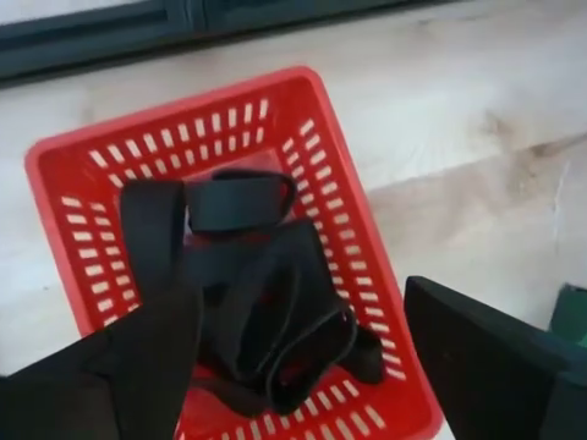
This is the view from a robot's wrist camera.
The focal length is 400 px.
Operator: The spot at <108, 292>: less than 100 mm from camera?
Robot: no
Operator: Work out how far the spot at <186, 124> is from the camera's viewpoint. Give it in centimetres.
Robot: Looks like 15.5 cm.
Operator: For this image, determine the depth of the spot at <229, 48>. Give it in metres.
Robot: 0.209 m or so.
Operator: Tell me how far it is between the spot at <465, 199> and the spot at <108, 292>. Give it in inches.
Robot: Around 7.6 in.
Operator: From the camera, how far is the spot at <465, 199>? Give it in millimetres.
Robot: Roughly 230 mm from the viewpoint.
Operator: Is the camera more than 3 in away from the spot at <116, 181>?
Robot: yes
